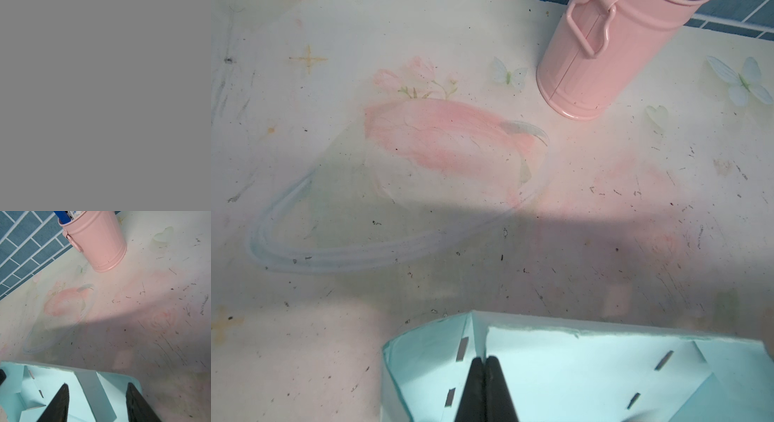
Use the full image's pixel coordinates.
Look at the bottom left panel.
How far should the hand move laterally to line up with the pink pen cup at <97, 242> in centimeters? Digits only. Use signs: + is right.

0.7

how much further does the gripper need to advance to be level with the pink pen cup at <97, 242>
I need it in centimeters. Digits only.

19.6

